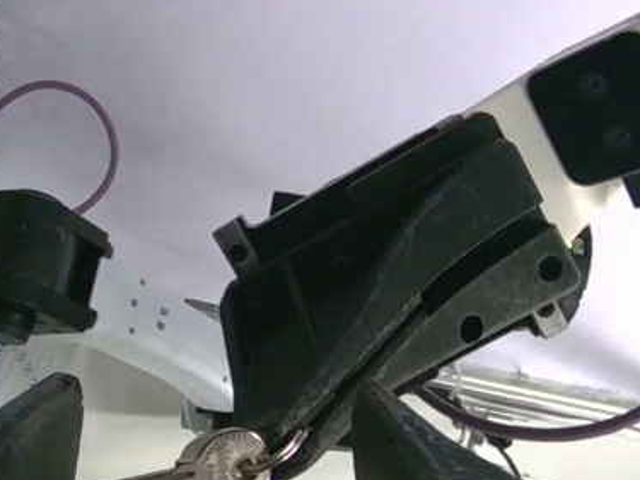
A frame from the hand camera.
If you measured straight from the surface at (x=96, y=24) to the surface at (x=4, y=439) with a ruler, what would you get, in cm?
Roughly 61.0 centimetres in a straight line.
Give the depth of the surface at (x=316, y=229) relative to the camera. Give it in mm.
It's 243 millimetres away.
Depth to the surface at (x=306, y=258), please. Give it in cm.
Depth: 23.0 centimetres.
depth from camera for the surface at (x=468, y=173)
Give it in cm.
21.9 centimetres, roughly.
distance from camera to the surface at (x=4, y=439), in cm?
About 9.8 centimetres from the camera.
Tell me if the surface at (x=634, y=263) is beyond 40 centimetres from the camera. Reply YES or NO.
YES
